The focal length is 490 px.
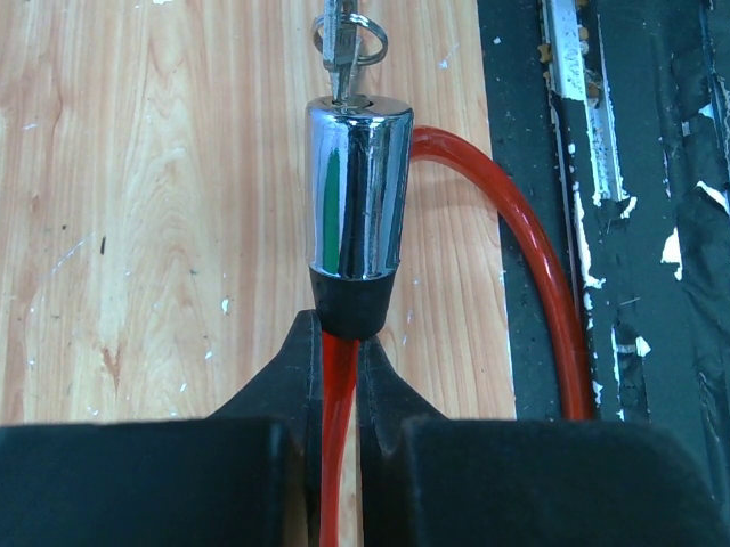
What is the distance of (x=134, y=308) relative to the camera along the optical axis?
25.8 cm

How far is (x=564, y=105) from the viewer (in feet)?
0.767

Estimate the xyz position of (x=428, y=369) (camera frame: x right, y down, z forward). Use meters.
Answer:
(0.028, 0.044, 0.224)

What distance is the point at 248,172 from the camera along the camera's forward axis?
0.258 metres

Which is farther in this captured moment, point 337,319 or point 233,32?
point 233,32

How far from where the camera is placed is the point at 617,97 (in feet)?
0.751

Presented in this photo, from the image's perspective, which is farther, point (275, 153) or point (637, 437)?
point (275, 153)

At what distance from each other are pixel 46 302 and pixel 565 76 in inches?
11.72

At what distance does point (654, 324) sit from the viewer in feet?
0.685

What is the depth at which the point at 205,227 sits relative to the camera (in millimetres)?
258

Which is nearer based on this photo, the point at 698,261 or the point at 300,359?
the point at 300,359

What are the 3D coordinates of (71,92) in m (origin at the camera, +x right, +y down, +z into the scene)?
(-0.179, -0.110, 0.292)

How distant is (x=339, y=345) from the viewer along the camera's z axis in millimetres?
131

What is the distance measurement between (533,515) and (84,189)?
30.7 cm

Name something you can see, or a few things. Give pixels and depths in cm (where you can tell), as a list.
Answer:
- key [338,51]: 10.6 cm
- thin ring [367,39]
- chrome barrel [357,188]: 10.8 cm

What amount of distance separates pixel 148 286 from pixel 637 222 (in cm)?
24.0

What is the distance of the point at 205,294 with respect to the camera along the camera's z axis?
0.251 m

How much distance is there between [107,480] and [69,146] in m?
0.312
